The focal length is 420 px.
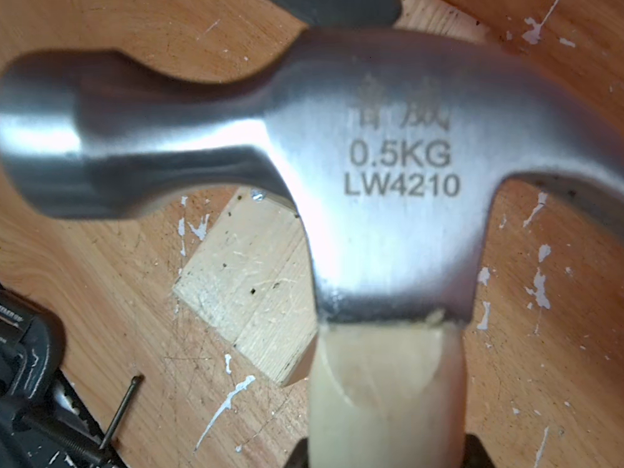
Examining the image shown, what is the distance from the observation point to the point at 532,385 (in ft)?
0.689

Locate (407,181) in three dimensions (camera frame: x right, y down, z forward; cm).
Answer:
(1.7, -0.8, 7.0)

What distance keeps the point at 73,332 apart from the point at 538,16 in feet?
1.147

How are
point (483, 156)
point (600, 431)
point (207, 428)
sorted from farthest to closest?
point (207, 428), point (600, 431), point (483, 156)

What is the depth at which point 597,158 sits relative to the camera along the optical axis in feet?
0.216

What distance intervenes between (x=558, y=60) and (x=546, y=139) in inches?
8.25

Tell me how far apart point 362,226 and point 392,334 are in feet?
0.068

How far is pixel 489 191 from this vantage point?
0.068m

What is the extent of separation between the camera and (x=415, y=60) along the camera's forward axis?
0.069m

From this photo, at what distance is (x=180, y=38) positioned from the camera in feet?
1.029

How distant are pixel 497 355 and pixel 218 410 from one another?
0.165 m

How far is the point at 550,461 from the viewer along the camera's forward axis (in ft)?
0.665

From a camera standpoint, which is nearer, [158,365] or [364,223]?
[364,223]

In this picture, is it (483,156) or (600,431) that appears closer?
(483,156)

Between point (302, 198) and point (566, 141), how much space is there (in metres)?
0.047

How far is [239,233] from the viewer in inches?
9.15

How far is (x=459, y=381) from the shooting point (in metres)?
0.076

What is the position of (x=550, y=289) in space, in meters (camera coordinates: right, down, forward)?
(0.132, 0.029, 0.213)

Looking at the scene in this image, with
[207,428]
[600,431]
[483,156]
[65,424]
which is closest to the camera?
[483,156]

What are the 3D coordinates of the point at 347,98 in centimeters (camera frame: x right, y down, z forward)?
(0.7, -2.2, 7.1)

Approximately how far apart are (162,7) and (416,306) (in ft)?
1.059

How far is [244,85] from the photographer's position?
0.077 m

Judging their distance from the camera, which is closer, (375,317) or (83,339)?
(375,317)
